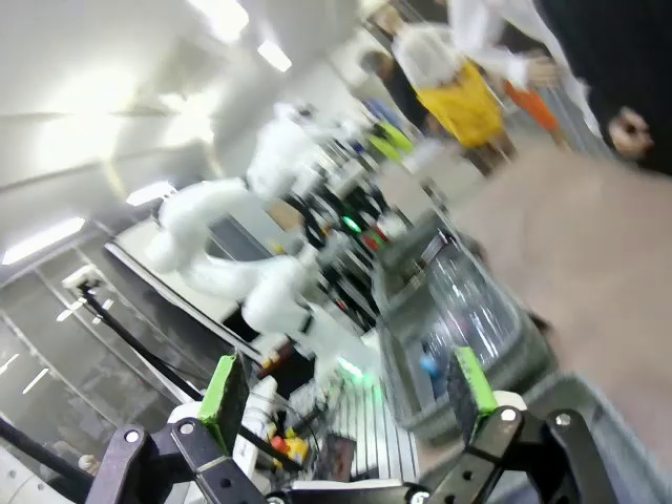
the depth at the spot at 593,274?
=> 48 centimeters
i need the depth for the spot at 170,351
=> 366 centimeters
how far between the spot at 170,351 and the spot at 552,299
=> 386 centimeters
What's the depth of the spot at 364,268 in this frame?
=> 271 centimeters
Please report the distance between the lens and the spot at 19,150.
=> 201 centimeters
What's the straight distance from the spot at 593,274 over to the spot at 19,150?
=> 321 centimeters
